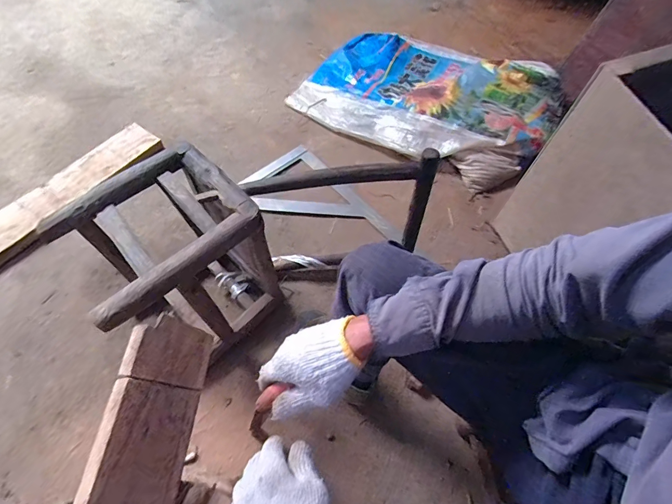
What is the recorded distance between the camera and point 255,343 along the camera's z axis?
0.883m

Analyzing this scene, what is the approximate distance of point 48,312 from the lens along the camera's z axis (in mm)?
903

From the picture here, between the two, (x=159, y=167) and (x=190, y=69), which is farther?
(x=190, y=69)

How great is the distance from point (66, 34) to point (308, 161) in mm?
1141

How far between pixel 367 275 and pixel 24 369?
864mm

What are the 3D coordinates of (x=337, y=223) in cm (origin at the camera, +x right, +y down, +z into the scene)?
(0.3, -8.4, 109.6)

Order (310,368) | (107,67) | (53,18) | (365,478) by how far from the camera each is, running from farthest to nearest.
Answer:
1. (53,18)
2. (107,67)
3. (365,478)
4. (310,368)

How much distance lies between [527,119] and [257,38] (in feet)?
3.547

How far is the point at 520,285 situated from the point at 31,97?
165.4 cm

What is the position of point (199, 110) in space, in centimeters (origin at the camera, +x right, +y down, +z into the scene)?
(-49.0, -50.7, 132.2)

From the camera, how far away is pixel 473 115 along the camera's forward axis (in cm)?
115.0

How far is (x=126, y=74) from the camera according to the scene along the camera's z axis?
4.618 feet

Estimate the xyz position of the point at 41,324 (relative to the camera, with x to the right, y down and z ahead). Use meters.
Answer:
(-0.710, 0.175, 0.886)

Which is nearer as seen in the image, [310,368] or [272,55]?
[310,368]

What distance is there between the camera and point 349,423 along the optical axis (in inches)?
32.55

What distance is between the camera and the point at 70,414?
0.789 m

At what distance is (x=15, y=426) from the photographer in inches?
30.45

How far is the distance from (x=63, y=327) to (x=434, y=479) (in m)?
0.916

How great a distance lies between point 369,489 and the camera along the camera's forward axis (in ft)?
2.541

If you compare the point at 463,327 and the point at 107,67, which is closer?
the point at 463,327

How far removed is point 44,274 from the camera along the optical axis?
963mm

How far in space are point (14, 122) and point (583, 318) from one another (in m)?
1.645

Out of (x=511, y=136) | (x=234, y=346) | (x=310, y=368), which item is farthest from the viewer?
(x=511, y=136)
